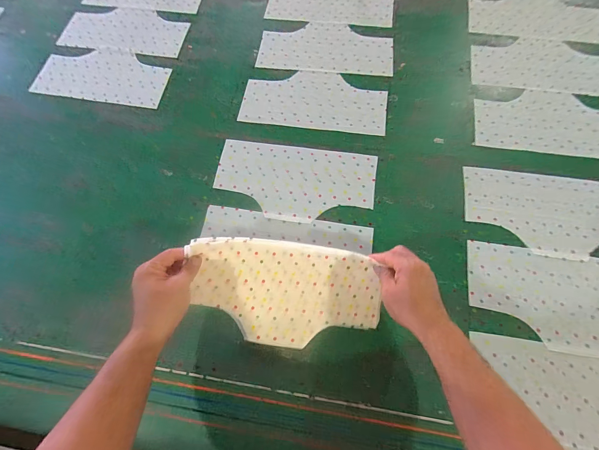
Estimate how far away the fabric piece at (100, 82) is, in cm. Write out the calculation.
Edges: (43, 67), (167, 83)
Real size ~ 30.6 cm
Size in pixels = sqrt((167 - 43)**2 + (83 - 67)**2) = 125 px
Focal length ~ 300 px
Depth = focal length * real size / size in pixels = 300 * 30.6 / 125 = 73.4 cm
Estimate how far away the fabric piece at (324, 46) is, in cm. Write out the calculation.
Edges: (260, 43), (393, 52)
Real size ~ 32.7 cm
Size in pixels = sqrt((393 - 260)**2 + (52 - 43)**2) = 133 px
Depth = focal length * real size / size in pixels = 300 * 32.7 / 133 = 73.8 cm
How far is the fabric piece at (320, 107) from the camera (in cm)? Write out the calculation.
Edges: (243, 93), (387, 107)
Real size ~ 32.6 cm
Size in pixels = sqrt((387 - 243)**2 + (107 - 93)**2) = 145 px
Depth = focal length * real size / size in pixels = 300 * 32.6 / 145 = 67.4 cm
